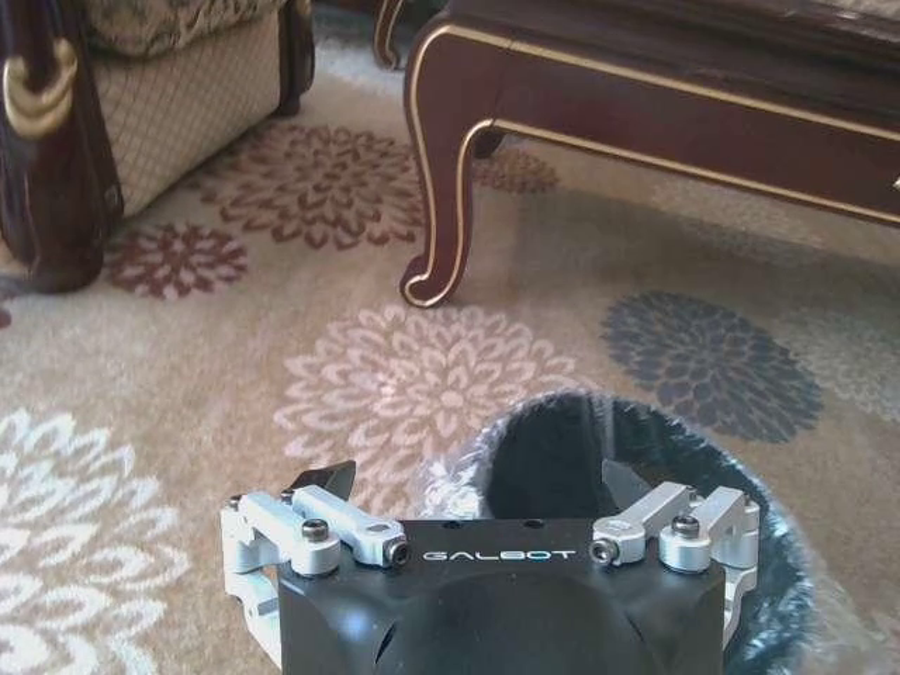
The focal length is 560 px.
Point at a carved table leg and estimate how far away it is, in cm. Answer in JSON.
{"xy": [452, 99], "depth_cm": 69.7}
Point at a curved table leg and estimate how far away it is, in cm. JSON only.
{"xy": [386, 52], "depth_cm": 187.1}
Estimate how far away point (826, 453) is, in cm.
81.3
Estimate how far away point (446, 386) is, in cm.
78.0
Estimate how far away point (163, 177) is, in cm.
93.4
